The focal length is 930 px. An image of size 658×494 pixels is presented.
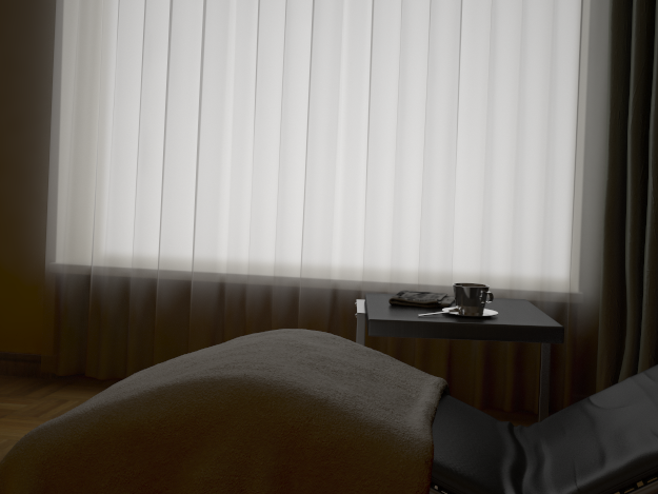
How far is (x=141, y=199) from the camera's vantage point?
3621 mm

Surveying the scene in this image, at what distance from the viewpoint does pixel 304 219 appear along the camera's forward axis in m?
3.51

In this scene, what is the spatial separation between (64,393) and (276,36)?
160 centimetres

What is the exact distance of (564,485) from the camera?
1690 millimetres

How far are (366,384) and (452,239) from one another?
161 centimetres

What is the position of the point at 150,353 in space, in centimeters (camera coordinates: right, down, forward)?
(-71, 42, 370)

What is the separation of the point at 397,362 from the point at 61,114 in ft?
6.85

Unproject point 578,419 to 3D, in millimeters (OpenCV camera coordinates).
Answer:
(537, 370, 2031)

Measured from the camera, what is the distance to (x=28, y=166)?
12.5ft

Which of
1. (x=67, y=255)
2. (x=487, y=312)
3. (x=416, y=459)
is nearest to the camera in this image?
(x=416, y=459)

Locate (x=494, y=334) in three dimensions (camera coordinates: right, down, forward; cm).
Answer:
(42, 22, 239)

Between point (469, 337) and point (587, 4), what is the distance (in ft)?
5.01

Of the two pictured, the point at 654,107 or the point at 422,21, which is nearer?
the point at 654,107

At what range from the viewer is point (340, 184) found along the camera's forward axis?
3.53m

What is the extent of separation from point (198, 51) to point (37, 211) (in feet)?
3.13

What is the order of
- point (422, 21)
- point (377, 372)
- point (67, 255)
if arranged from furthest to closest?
point (67, 255) → point (422, 21) → point (377, 372)

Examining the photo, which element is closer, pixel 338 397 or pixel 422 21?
pixel 338 397

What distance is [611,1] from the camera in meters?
3.18

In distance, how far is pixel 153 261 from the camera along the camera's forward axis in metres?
3.67

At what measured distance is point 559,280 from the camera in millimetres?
3414

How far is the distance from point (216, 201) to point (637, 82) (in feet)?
5.23

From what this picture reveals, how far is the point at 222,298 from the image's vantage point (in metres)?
3.65
